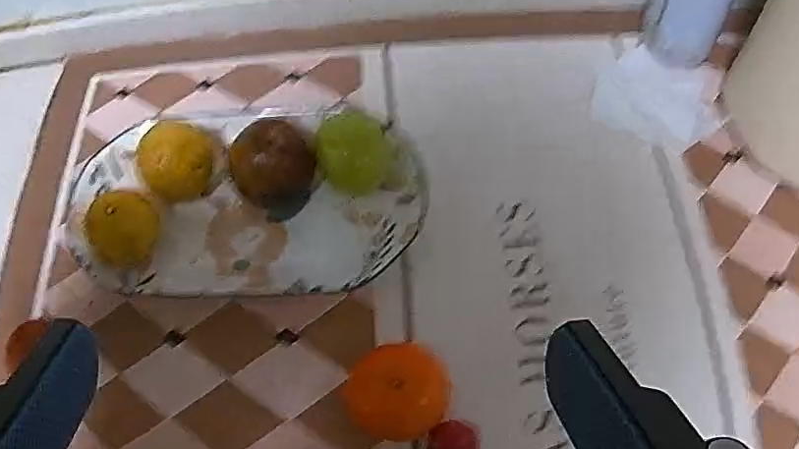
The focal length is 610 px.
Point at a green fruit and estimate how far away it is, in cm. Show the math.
Location: (353, 144)
Opposite edges: (338, 112), (372, 192)
Size in pixels = sqrt((372 - 338)^2 + (192 - 112)^2) = 87 px
Physical size ≈ 6.2 cm
Distance from the camera = focal length * physical size / size in pixels = 610 * 6.2 / 87 = 43.5 cm
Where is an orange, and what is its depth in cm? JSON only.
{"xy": [397, 389], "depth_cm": 34.0}
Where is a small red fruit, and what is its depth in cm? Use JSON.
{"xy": [451, 442], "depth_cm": 33.7}
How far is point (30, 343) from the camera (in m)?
0.378
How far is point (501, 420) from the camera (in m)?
0.363
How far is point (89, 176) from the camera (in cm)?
48.4
